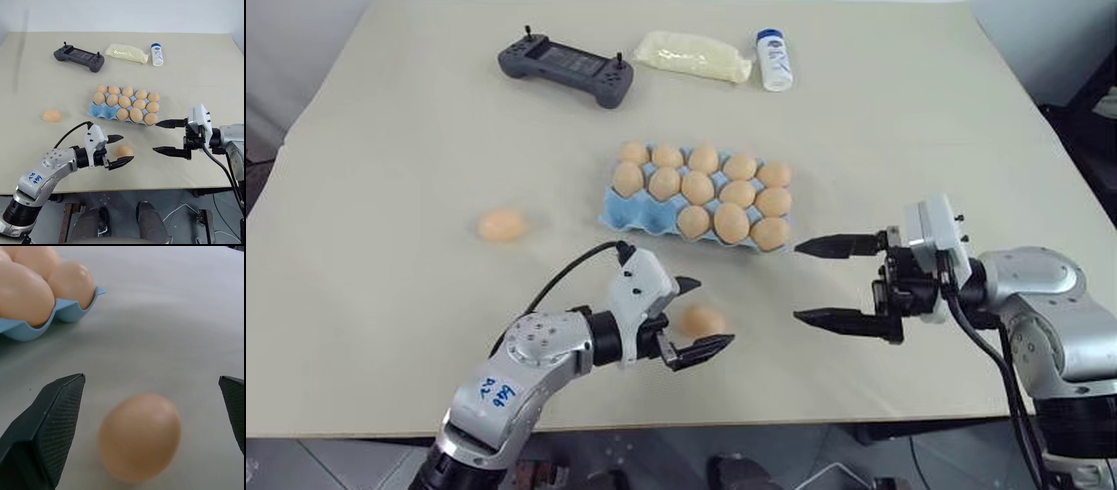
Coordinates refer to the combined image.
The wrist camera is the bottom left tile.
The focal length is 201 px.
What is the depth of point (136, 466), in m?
0.094
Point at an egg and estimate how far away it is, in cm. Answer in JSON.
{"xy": [140, 435], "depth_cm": 10.2}
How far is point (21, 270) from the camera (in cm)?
15.8
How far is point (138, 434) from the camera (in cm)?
10.2
